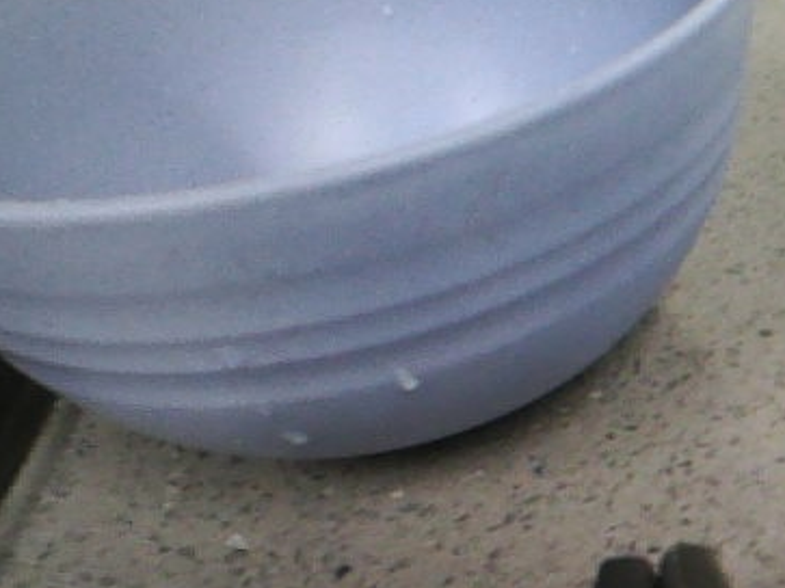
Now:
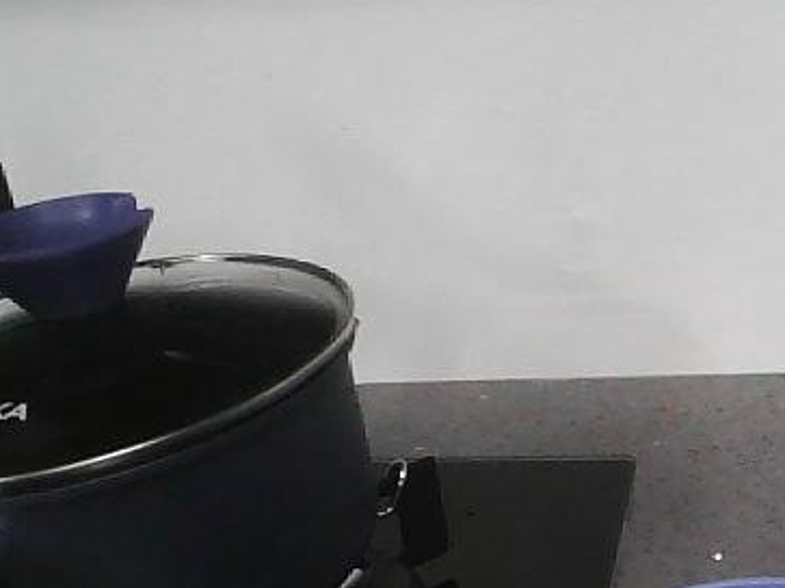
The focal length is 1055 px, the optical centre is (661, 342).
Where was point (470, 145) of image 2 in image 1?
out of view
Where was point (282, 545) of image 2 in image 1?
out of view
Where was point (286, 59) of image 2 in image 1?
out of view
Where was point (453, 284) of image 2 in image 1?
out of view
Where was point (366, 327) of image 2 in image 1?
out of view
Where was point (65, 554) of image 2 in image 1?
out of view
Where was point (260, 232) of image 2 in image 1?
out of view
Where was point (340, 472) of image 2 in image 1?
out of view
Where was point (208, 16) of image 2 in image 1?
out of view
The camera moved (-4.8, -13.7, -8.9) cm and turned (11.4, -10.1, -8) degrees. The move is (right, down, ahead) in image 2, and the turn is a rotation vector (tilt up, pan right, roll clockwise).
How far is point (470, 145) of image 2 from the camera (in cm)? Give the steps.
Match in image 1: out of view, so can't triangulate
Depth ≈ 59.8 cm
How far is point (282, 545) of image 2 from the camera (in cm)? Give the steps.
Match in image 1: out of view, so can't triangulate
Depth ≈ 33.4 cm
